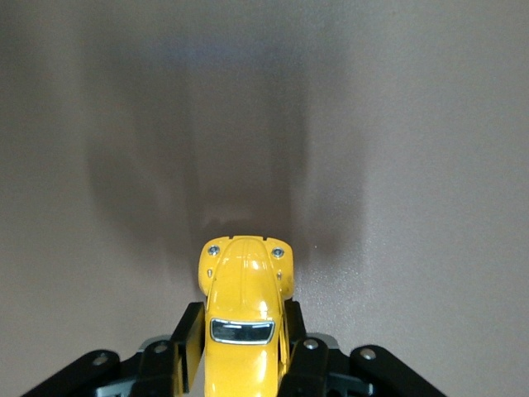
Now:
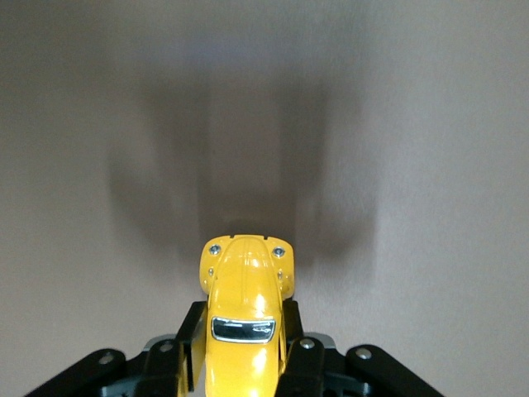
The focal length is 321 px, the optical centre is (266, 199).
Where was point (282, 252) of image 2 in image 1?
moved
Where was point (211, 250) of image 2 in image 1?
moved
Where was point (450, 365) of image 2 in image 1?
out of view
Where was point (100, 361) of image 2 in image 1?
on the gripper
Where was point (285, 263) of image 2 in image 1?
moved
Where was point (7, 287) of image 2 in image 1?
out of view
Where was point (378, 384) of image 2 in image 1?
on the gripper
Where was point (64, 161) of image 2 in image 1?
out of view
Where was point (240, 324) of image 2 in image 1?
moved
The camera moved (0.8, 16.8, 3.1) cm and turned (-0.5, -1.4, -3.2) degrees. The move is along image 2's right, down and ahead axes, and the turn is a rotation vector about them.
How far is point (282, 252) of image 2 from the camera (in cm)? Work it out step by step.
In image 1: it moved, so can't triangulate
Estimated depth: about 15.4 cm
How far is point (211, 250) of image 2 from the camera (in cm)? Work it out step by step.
In image 1: it moved, so can't triangulate
Estimated depth: about 15.7 cm
